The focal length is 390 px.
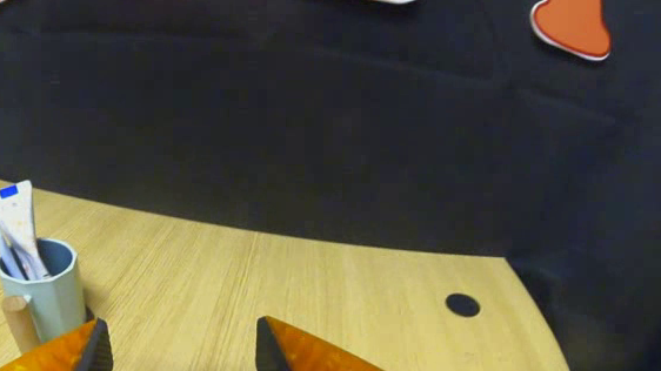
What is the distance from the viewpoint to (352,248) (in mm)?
570

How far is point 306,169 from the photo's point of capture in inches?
19.21

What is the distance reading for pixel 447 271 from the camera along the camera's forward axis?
22.13 inches

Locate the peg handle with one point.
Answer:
[18, 319]

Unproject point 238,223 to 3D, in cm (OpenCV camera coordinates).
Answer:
(-12.9, 6.0, 53.5)

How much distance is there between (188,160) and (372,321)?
0.329m

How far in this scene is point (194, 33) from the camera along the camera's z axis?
1.285 ft

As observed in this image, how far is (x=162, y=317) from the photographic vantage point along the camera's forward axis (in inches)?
14.53

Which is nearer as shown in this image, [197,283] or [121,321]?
[121,321]

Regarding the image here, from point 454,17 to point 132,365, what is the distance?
52.6cm

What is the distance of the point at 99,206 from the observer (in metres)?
0.521

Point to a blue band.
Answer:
(11, 191)

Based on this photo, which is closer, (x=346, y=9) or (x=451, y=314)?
(x=346, y=9)

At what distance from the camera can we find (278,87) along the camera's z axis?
0.431 meters

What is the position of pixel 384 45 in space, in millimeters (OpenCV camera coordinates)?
(71, -169, 404)

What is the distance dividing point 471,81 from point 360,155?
0.172m

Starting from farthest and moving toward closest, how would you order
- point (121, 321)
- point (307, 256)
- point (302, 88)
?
1. point (307, 256)
2. point (302, 88)
3. point (121, 321)

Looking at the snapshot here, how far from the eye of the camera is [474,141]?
45.9 centimetres

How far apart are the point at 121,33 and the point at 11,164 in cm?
34.2
